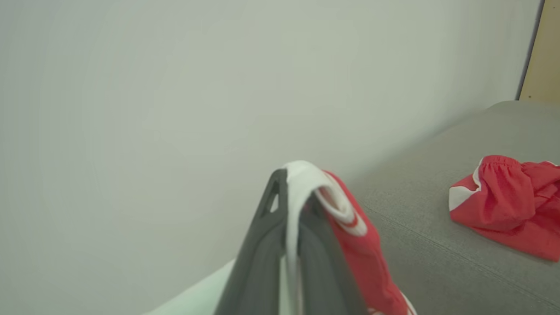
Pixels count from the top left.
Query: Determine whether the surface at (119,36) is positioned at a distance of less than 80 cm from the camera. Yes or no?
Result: yes
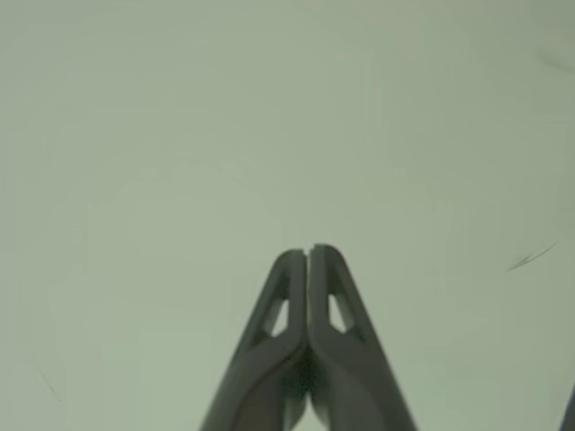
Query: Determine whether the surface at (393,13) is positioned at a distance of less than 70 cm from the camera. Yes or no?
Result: yes
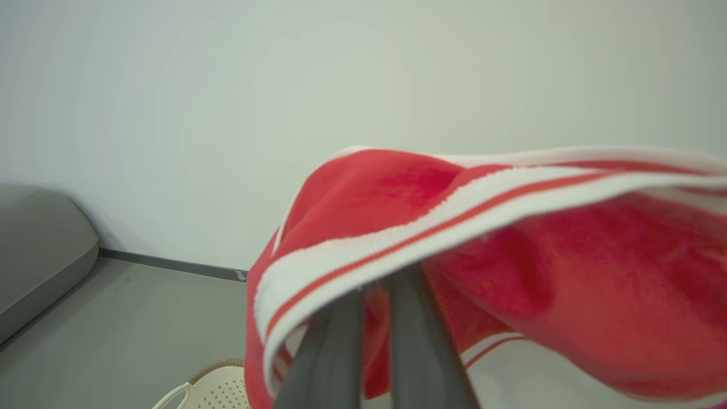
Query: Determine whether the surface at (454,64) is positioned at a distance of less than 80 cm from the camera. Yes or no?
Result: yes
